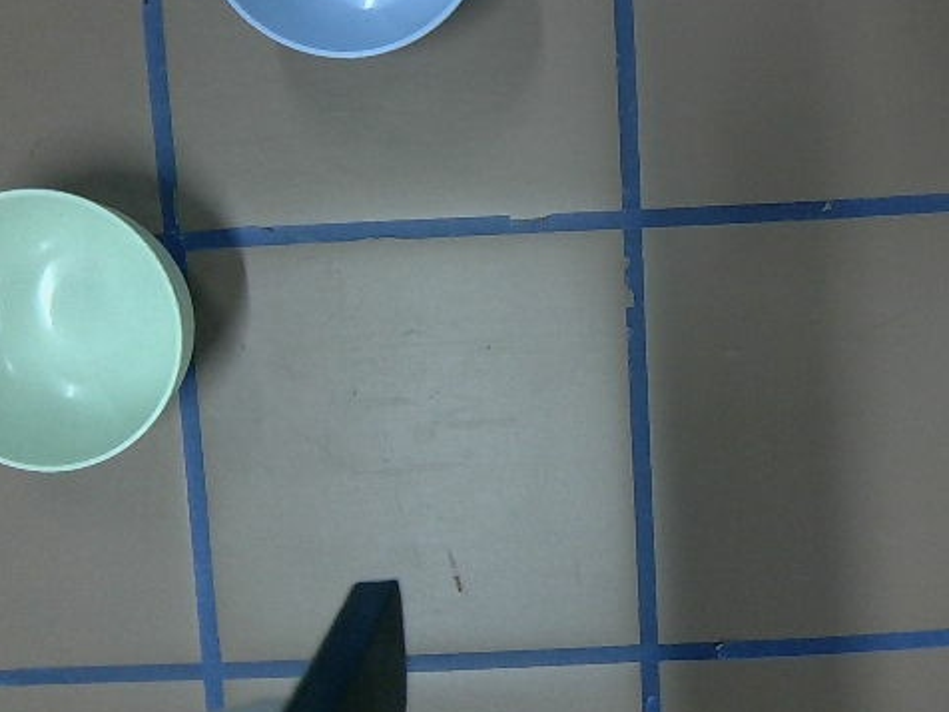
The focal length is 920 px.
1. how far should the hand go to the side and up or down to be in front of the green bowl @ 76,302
293 mm to the left, 1 mm up
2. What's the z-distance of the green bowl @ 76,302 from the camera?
483 mm
